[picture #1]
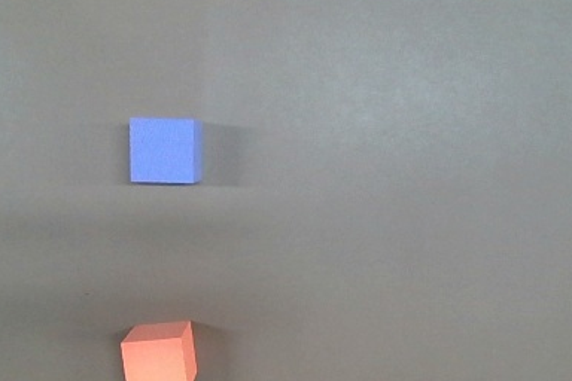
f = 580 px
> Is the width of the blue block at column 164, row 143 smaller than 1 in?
no
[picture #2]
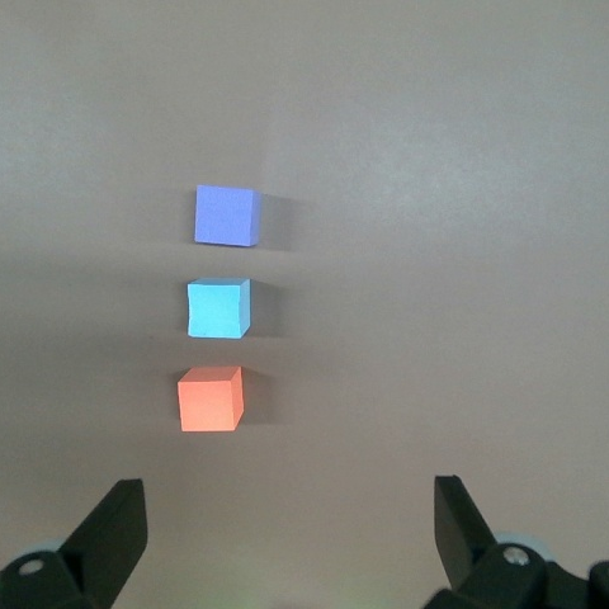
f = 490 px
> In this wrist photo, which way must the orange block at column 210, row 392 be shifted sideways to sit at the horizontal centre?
right
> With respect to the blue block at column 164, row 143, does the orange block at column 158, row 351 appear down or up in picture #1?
down
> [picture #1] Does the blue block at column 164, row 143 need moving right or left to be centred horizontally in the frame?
right
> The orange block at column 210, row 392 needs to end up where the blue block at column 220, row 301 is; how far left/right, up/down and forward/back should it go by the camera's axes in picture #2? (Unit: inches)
0.6 in right, 4.1 in up, 0.9 in back
